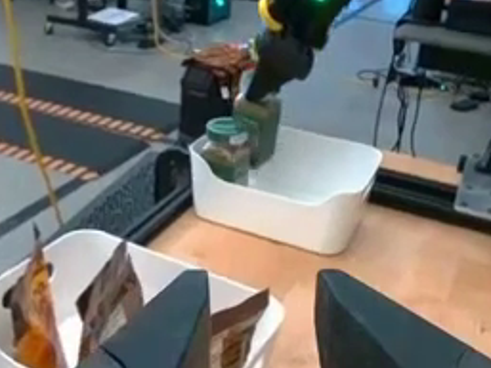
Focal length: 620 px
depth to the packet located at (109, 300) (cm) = 38.5
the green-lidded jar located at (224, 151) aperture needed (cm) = 5.2
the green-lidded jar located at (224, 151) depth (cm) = 66.7
